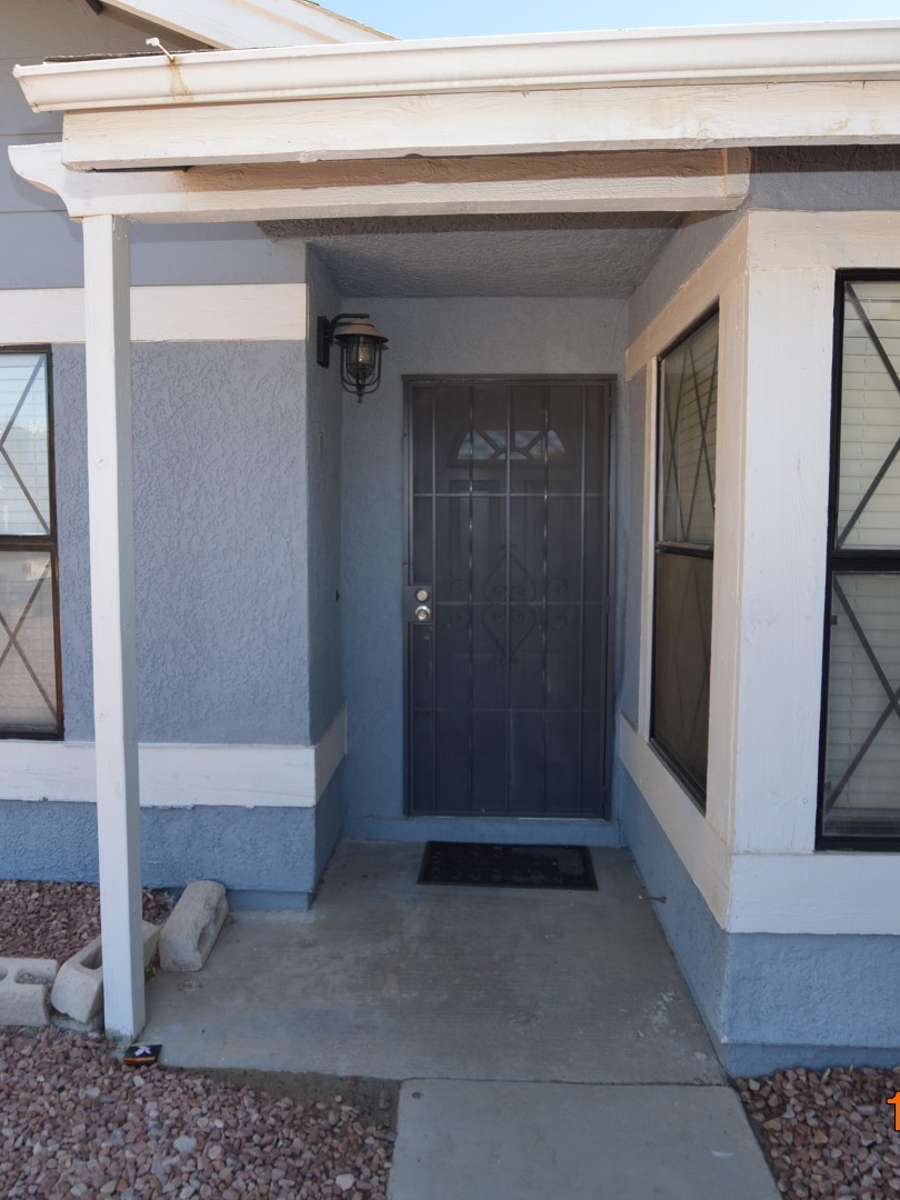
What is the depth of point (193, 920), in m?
2.711
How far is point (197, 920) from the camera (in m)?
2.711
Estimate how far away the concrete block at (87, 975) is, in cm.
250.6
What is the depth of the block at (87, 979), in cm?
250.6
